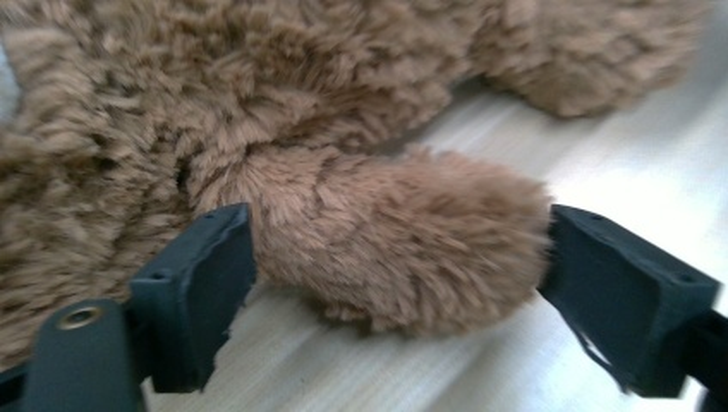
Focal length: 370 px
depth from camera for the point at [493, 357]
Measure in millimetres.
121 millimetres

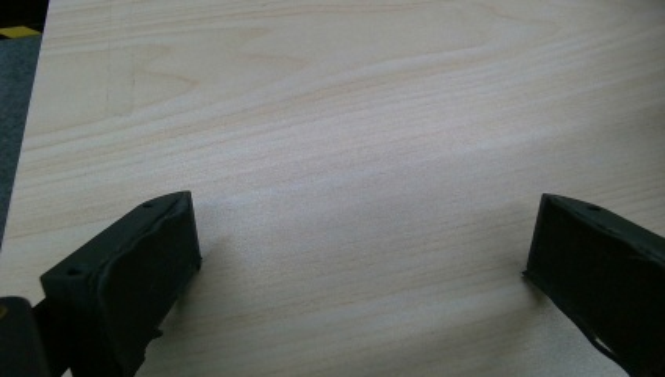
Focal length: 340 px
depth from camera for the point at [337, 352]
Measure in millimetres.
99 millimetres

